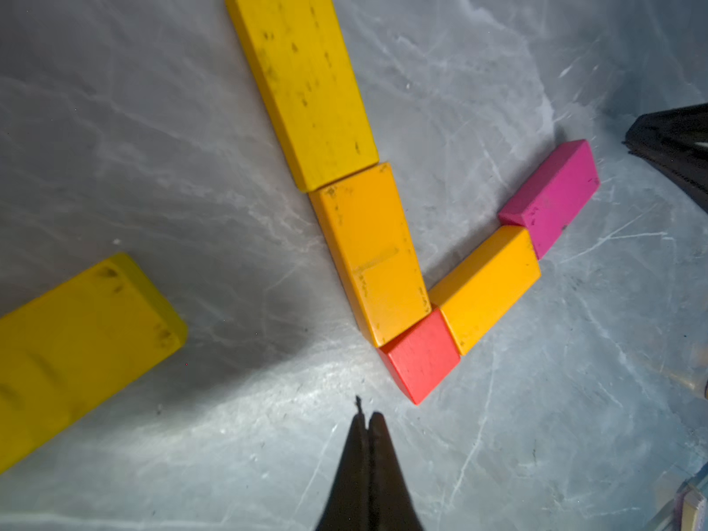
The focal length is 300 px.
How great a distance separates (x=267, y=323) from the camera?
0.113m

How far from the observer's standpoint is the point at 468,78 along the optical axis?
0.432 ft

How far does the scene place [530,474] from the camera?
7.89 inches

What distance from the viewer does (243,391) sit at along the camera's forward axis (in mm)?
114

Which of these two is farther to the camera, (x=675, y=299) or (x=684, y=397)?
(x=684, y=397)

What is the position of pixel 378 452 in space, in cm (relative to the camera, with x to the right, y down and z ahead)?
(0.7, 4.5, 7.7)

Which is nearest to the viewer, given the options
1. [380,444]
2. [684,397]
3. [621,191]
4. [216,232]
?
[380,444]

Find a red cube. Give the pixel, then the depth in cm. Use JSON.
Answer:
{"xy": [419, 359], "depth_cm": 12.7}

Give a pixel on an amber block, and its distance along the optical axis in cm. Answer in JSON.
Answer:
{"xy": [374, 248], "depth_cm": 11.0}

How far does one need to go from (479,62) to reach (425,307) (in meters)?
0.108

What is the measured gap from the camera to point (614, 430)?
0.795ft

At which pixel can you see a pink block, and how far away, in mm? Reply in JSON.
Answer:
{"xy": [552, 198], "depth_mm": 147}

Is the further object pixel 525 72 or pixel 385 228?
pixel 525 72

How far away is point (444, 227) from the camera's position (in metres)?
0.139

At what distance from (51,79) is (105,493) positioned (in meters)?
0.116

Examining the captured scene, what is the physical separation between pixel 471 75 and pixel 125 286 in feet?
0.497

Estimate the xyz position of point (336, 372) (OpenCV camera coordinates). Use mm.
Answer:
(-7, 43, 128)

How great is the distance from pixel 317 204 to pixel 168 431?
88 millimetres

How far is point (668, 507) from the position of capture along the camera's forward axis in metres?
0.325

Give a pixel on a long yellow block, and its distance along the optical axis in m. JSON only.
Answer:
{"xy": [304, 87], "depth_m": 0.093}

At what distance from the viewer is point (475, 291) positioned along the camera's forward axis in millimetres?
135
